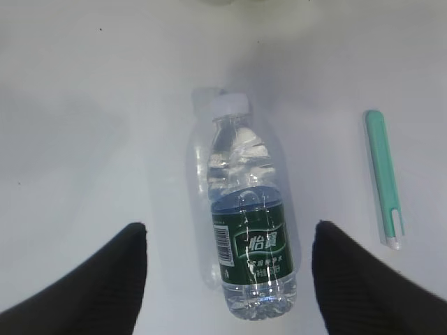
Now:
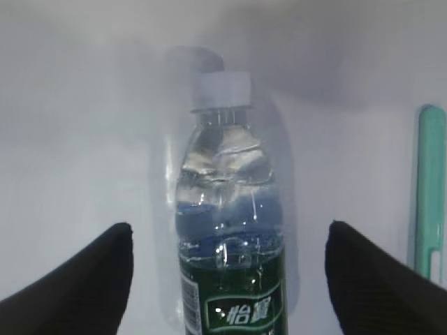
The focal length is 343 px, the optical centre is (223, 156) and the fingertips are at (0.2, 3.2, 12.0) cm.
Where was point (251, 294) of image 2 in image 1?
[263, 228]
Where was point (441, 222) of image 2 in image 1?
[394, 189]
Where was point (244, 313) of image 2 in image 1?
[260, 242]
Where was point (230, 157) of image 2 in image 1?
[241, 146]
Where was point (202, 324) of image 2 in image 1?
[233, 254]
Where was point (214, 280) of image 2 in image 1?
[238, 222]
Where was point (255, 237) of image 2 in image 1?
[262, 192]
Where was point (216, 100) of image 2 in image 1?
[227, 110]
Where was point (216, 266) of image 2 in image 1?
[238, 212]
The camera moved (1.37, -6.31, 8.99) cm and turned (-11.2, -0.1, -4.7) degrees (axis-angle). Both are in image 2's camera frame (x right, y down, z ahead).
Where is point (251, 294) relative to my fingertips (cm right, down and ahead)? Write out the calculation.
In image 1: (263, 228)
Lens distortion: small
Without the rotation = (263, 228) rotated by (11.2, 0.1, 4.7) degrees = (260, 163)
Disparity in y = 163 - 294 = -131 px
Pixels from centre = 163 - 156 = 7 px
Depth = (focal length * move down - pixels from centre * move ahead) / disparity = (343 * (-6.31) - 7 * 8.99) / (-131) = (-2164.33 - 62.93) / (-131) = -2227.26 / (-131) = 17.0 cm
Right of the camera = (x - centre x) * depth / focal length = (251 - 223) * 17.0 / 343 = 1.4 cm
Down from the camera = (y - centre y) * depth / focal length = (294 - 156) * 17.0 / 343 = 6.8 cm
From the fingertips = (right, down, depth) - fingertips = (1.4, 6.8, 17.0) - (0.2, 3.2, 12.0) = (1.2, 3.6, 5.0) cm
Would the fingertips close on that exact spot? no
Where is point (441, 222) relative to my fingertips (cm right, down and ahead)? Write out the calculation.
In image 1: (394, 189)
Lens distortion: small
Without the rotation = (394, 189) rotated by (11.2, 0.1, 4.7) degrees = (394, 136)
Disparity in y = 136 - 222 = -86 px
Pixels from centre = 136 - 156 = -20 px
Depth = (focal length * move down - pixels from centre * move ahead) / disparity = (343 * (-6.31) - (-20) * 8.99) / (-86) = (-2164.33 - (-179.8)) / (-86) = -1984.53 / (-86) = 23.1 cm
Right of the camera ≈ 14.5 cm
Down from the camera ≈ 4.4 cm
From the fingertips = (right, down, depth) - fingertips = (14.5, 4.4, 23.1) - (0.2, 3.2, 12.0) = (14.3, 1.2, 11.1) cm
Would the fingertips close on that exact spot? no
